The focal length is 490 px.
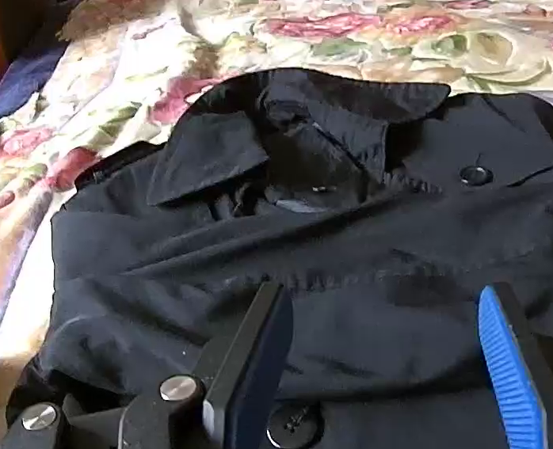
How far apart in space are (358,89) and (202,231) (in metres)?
0.218

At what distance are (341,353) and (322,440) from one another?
1.69 inches

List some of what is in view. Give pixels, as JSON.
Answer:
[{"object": "bed", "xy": [398, 18]}]

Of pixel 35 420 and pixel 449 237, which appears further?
pixel 449 237

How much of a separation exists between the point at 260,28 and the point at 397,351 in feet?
2.460

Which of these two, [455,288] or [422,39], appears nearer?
[455,288]

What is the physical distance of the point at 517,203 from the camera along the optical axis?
27.2 centimetres

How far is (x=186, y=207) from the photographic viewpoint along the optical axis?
0.355 m

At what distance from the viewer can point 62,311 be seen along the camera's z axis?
10.18 inches

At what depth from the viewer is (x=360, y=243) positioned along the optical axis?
0.940ft

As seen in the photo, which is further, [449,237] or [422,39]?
[422,39]

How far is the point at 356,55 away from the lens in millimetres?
655

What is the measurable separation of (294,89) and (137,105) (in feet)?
0.846

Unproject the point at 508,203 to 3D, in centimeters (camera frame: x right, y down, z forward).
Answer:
(13.9, -1.2, 27.4)

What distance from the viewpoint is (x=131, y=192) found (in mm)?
366

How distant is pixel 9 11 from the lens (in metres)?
0.964

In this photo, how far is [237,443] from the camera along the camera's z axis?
73 millimetres

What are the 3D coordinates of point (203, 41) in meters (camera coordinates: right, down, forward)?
(-0.141, -0.320, 0.832)
